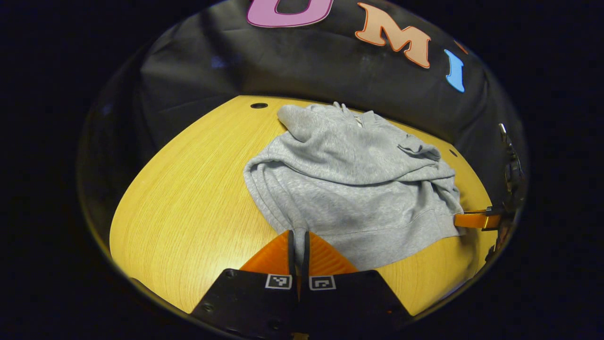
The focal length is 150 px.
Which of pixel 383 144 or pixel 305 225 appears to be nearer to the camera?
pixel 305 225

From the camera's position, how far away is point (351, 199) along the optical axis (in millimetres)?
178

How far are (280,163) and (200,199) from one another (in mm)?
126

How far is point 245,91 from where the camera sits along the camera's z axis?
483 millimetres

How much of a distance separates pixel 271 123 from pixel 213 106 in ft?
1.146

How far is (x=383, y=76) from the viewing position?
1.248ft

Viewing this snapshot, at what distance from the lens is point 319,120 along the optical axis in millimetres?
223

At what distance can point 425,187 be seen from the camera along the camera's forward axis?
18.6cm

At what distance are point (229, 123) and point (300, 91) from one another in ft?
1.002

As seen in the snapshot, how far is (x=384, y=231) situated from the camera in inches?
5.74

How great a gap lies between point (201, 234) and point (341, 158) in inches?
8.18

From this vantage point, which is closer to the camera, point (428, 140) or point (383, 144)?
point (383, 144)

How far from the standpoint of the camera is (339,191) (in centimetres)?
18.8

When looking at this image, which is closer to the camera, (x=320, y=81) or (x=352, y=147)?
(x=352, y=147)

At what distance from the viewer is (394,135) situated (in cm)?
32.6

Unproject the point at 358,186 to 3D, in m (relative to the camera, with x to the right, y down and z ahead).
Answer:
(0.079, 0.022, 0.199)

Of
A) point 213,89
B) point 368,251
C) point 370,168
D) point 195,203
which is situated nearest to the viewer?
point 368,251

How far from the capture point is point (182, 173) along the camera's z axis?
0.611ft

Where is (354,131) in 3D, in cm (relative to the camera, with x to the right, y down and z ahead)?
(8.5, -7.4, 22.5)

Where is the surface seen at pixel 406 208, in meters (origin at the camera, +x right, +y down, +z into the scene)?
(0.147, 0.059, 0.170)

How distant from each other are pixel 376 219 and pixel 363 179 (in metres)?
0.066

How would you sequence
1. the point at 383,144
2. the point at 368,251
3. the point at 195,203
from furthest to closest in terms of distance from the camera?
the point at 383,144 > the point at 195,203 > the point at 368,251

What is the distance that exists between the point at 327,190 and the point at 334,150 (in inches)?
2.45
